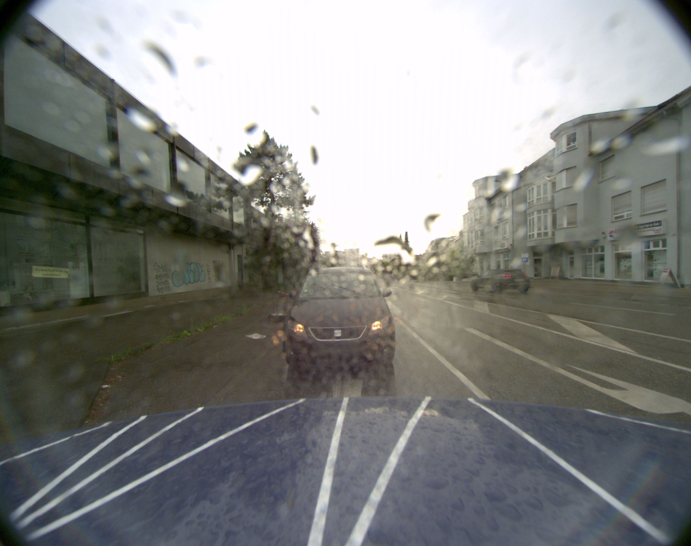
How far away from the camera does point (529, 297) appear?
12745 mm

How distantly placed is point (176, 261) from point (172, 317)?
4384mm

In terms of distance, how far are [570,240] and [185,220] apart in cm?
2520

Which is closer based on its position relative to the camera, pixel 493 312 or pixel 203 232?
pixel 493 312

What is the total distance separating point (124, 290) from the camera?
10805mm

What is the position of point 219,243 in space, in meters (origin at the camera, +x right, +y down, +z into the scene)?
(-8.27, -2.09, 15.73)

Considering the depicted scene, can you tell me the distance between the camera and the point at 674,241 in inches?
508

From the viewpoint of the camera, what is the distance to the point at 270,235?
21.1m

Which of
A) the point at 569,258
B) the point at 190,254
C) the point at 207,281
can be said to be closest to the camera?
the point at 190,254

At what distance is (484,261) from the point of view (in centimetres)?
3175

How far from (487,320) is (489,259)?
26.9 metres

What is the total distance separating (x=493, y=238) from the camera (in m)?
28.9

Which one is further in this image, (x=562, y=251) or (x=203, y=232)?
(x=562, y=251)

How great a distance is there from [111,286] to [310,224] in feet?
70.3

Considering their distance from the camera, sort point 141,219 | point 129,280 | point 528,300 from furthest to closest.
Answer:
1. point 528,300
2. point 129,280
3. point 141,219

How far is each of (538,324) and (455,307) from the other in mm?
3619

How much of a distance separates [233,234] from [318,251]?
18.8 m

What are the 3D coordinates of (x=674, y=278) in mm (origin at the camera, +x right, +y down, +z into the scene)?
(16843, 132, 12481)

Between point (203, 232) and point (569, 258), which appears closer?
point (203, 232)

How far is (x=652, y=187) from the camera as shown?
14022 mm

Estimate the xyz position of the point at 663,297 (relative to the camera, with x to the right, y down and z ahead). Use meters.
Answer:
(13.98, 0.97, 10.73)

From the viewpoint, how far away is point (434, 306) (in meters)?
11.0

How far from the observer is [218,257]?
15.5 metres
